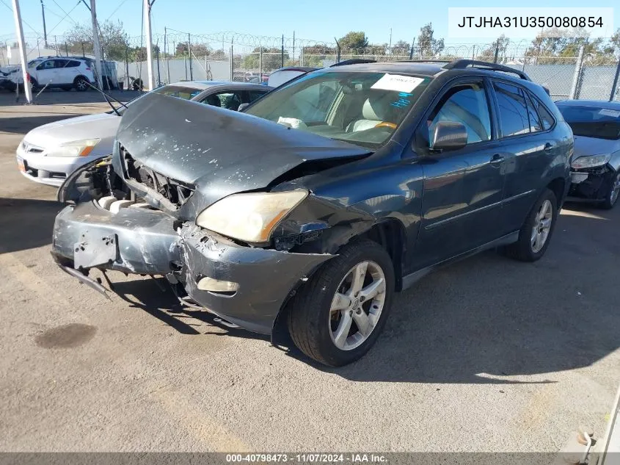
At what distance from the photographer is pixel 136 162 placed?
3.39 metres

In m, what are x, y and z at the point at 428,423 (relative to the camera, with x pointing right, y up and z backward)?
(0.62, -1.00, -2.67)

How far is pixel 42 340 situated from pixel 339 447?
200 cm

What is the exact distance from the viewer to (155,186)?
319 centimetres

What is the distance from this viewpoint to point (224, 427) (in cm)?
254

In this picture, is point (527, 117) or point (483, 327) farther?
point (527, 117)

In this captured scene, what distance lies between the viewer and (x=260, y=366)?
306 cm

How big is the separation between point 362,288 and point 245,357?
2.75 feet

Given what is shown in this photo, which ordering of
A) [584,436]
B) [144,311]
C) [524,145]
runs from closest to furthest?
[584,436] < [144,311] < [524,145]

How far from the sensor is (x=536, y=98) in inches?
190

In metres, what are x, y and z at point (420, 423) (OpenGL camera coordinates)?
(0.58, -1.00, -2.67)

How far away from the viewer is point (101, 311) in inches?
141

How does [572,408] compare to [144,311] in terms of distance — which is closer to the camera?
[572,408]

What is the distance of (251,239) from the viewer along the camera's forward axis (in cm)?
254

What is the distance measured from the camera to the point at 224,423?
257 centimetres

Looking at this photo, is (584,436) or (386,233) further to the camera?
(386,233)

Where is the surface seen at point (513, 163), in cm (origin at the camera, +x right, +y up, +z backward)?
(167, 57, -420)

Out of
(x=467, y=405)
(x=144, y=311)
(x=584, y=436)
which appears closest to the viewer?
(x=584, y=436)

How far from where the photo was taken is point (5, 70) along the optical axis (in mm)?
24594

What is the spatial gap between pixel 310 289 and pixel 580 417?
163cm

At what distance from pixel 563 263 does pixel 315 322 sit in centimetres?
350

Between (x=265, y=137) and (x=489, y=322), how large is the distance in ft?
7.21

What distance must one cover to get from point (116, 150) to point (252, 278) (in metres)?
1.64
